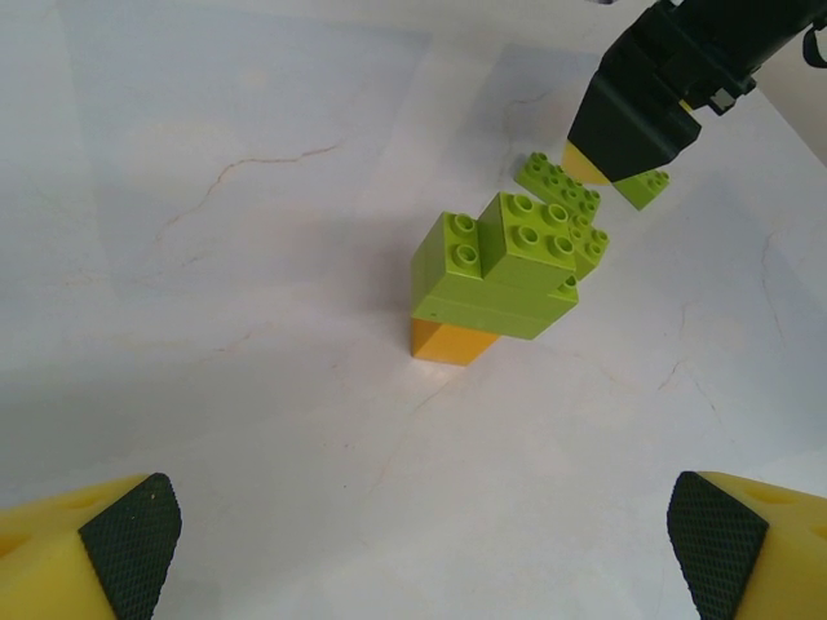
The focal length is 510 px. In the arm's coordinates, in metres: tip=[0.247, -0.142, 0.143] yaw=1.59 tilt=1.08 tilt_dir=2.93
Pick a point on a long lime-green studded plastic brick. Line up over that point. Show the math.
Long lime-green studded plastic brick: at (540, 177)
Going straight down, the gripper lands at: (295, 572)
Offset right in the image ≈ 0.141 m
Offset up in the image ≈ 0.255 m
Image right, in the arm's axes = (cos(yaw), sin(yaw)) = (cos(1.59), sin(1.59)) = (-0.019, 1.000)
Image up, in the arm's axes = (-sin(yaw), cos(yaw)) = (-1.000, -0.019)
Move = offset right × image right + offset up × image up = 0.141 × (-0.019, 1.000) + 0.255 × (-1.000, -0.019) = (-0.258, 0.136) m
New position = tip + move = (0.247, -0.142) + (-0.258, 0.136) = (-0.011, -0.006) m
Length of the move = √((-0.258)² + 0.136²) = 0.292 m
Lined up already (within 0.02 m)? 0.292 ≥ 0.02, so no
